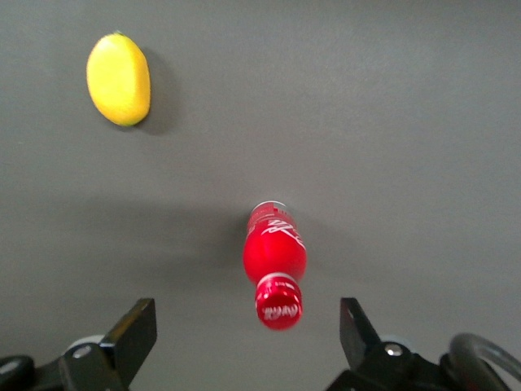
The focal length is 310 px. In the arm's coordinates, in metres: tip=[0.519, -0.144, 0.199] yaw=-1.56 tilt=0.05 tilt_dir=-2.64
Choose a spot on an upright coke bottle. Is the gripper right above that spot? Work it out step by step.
Upright coke bottle: at (274, 259)
Spot straight below the gripper: (248, 256)
Offset right in the image ≈ 0.017 m
Offset up in the image ≈ 0.003 m
Image right, in the arm's axes = (cos(yaw), sin(yaw)) = (cos(-1.56), sin(-1.56)) = (0.011, -1.000)
Image up, in the arm's axes = (-sin(yaw), cos(yaw)) = (1.000, 0.011)
Move = offset right × image right + offset up × image up = 0.017 × (0.011, -1.000) + 0.003 × (1.000, 0.011) = (0.003, -0.017) m
Target = tip + move = (0.519, -0.144) + (0.003, -0.017) = (0.522, -0.161) m
Distance to move = √(0.003² + (-0.017)²) = 0.017 m
Lined up (within 0.02 m)? 0.017 < 0.02, so yes
